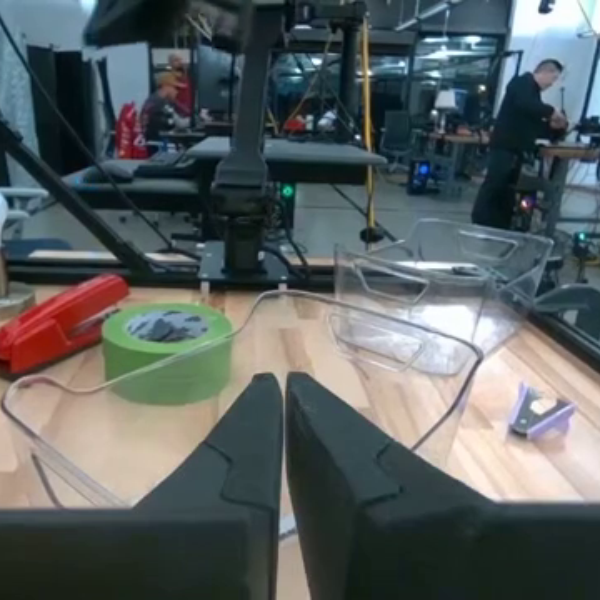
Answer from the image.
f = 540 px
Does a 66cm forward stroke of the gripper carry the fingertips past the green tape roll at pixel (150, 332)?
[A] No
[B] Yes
B
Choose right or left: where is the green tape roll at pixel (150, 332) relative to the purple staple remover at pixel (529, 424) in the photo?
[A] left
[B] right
A
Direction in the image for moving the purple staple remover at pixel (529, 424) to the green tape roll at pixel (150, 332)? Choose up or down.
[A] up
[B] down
A
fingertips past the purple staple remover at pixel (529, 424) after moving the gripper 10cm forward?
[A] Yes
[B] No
B
